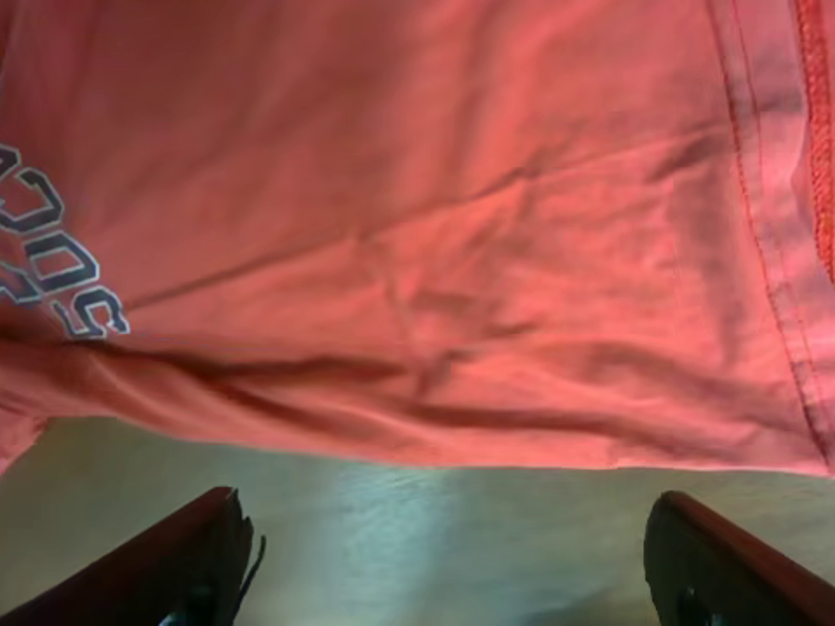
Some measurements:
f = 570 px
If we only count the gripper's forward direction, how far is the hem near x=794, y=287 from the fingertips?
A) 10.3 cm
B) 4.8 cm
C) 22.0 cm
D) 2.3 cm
A
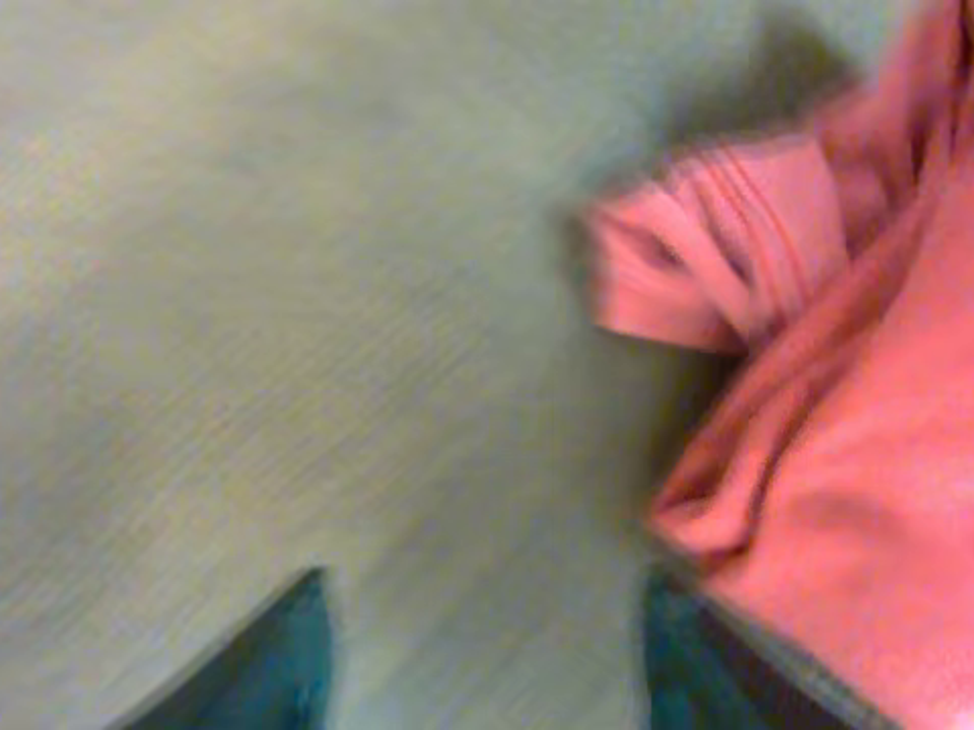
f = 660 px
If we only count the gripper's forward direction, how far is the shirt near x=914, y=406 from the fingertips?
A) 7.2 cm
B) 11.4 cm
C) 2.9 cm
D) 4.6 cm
A
